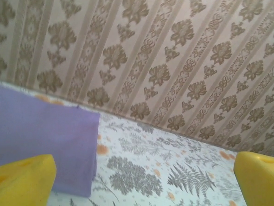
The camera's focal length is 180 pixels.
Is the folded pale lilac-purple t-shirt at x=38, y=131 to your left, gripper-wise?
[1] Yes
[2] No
1

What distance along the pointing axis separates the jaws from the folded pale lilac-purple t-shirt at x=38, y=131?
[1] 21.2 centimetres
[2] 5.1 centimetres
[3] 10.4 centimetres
1

